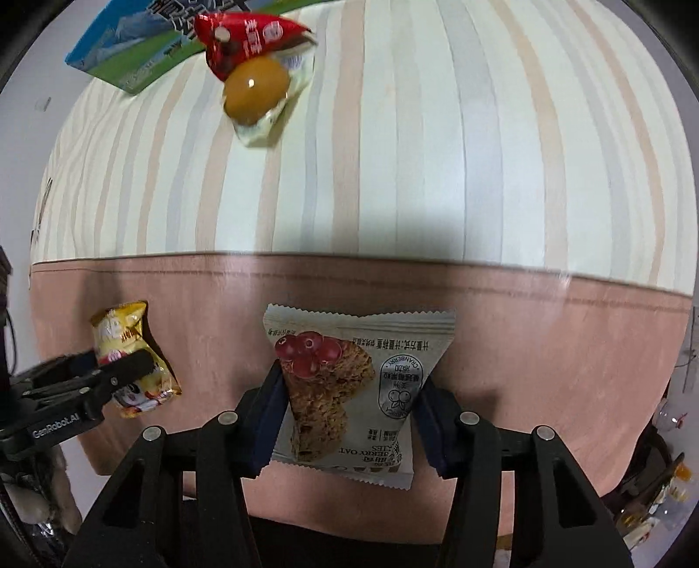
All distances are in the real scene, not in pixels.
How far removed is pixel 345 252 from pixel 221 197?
83mm

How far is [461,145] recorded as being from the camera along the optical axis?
10.2cm

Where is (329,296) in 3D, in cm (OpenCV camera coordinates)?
(-0.9, -0.1, 12.6)

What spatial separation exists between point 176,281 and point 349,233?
11.7 centimetres

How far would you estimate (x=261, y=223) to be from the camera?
0.132m

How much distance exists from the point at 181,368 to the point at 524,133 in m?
0.248

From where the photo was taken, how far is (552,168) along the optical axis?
0.091 meters

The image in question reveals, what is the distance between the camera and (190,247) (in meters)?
0.144

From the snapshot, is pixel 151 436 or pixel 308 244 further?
pixel 308 244

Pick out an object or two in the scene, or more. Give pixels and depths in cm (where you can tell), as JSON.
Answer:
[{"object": "striped sheet", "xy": [437, 153], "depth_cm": 10.5}, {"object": "yellow bag", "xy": [117, 331]}, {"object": "red snack packet", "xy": [245, 34]}, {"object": "white cranberry oat bar packet", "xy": [362, 372], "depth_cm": 9.8}]

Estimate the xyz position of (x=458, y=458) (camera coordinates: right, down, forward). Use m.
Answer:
(0.031, 0.045, 0.061)

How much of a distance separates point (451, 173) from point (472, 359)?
0.086 metres

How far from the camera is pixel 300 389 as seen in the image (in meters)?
0.097

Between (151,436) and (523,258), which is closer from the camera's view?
(151,436)

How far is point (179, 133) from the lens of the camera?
0.139 metres

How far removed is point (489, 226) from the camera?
10.3cm

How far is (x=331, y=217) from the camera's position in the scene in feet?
0.401

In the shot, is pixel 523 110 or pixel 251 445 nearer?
pixel 251 445
